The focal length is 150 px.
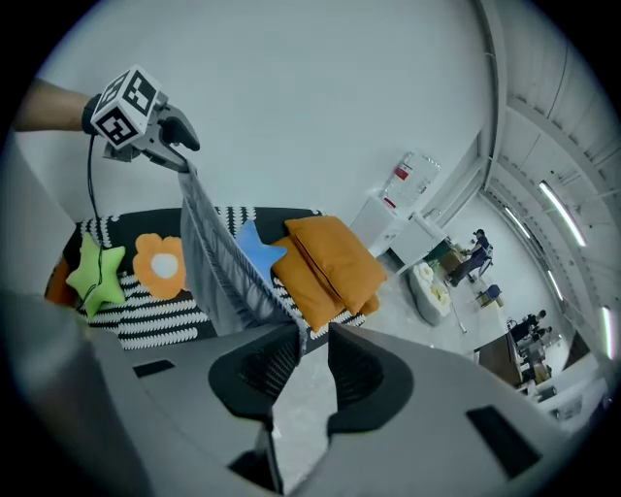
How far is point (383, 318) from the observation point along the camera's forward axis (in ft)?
5.006

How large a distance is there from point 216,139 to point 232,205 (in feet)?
1.073

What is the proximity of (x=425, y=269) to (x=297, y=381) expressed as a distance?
8.495 feet

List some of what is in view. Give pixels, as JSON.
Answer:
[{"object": "shorts", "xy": [218, 263]}]

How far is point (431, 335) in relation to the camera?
5.242 feet

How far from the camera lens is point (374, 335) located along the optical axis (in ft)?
0.265

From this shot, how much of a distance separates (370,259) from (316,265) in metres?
0.305

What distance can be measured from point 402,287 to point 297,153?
231.2 centimetres

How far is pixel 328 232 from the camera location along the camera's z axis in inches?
30.50

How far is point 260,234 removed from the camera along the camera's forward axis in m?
0.801

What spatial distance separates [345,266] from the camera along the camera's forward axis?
0.674 m

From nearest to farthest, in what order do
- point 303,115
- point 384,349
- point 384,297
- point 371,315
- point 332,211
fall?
point 384,349
point 303,115
point 332,211
point 371,315
point 384,297

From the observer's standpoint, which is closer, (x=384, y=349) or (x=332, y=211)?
(x=384, y=349)

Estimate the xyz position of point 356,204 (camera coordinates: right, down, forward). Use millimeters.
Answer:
(381, -380, 1177)

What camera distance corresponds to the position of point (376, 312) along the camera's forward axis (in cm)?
155.4

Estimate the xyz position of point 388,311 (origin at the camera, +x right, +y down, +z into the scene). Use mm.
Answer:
(964, 773, 1630)

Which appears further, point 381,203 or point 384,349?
point 381,203

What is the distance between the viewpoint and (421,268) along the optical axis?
217.0 cm
